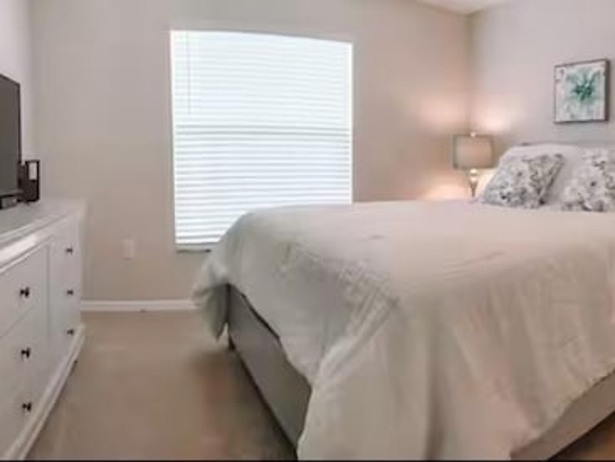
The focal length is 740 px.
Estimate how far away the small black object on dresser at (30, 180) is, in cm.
362.5
